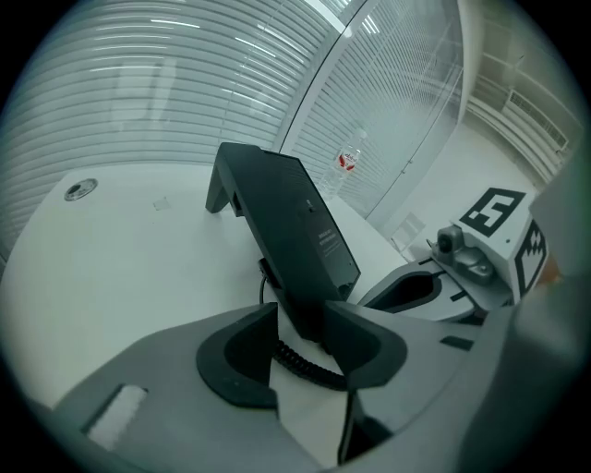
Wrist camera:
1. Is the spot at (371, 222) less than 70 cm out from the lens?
no
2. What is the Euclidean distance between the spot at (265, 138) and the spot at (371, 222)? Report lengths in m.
1.381 m
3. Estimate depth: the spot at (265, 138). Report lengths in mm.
328 mm
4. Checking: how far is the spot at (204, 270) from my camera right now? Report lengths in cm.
12.1 cm
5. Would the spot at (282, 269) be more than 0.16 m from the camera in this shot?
no
